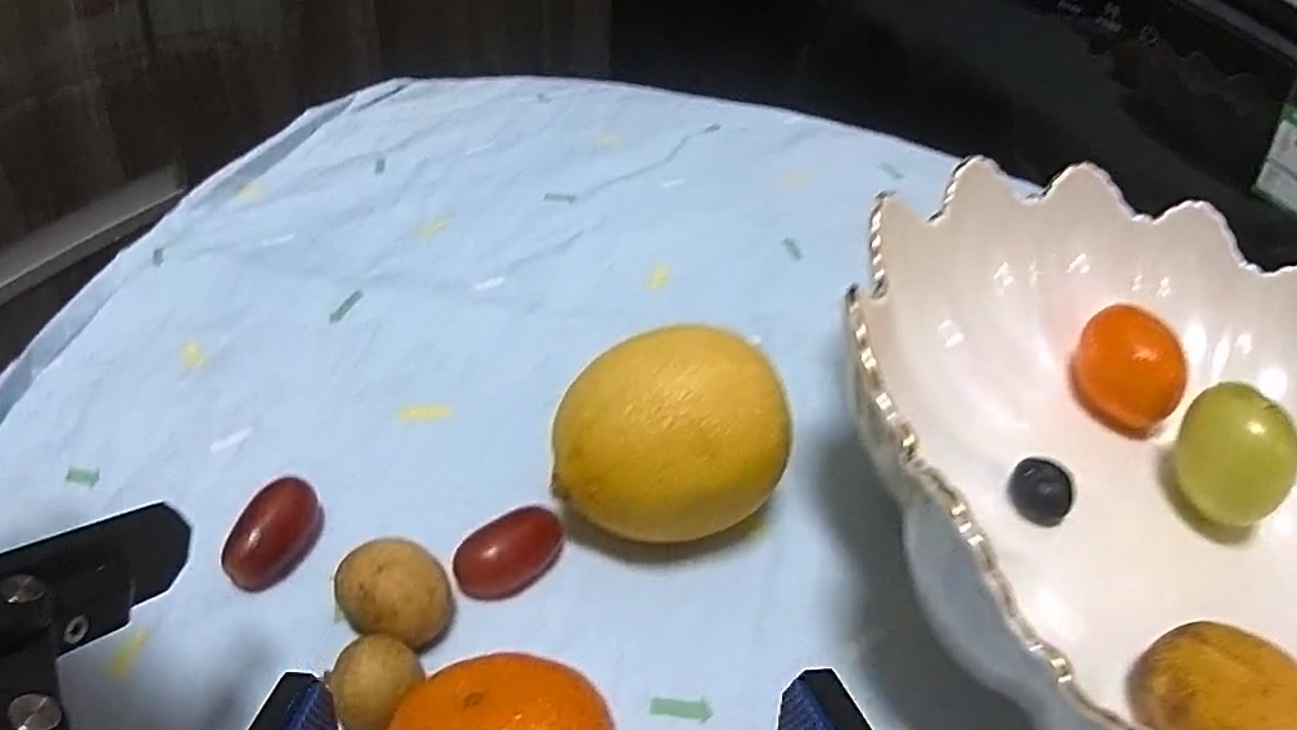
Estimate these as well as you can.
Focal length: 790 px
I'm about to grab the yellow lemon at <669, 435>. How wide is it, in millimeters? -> About 59 millimeters.
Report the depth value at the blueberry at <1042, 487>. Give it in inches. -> About 7.9 inches.
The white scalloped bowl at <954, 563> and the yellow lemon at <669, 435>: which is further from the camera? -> The yellow lemon.
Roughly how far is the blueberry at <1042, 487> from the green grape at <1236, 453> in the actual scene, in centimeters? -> About 7.3 centimeters.
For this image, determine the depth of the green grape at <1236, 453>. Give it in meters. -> About 0.177 meters.
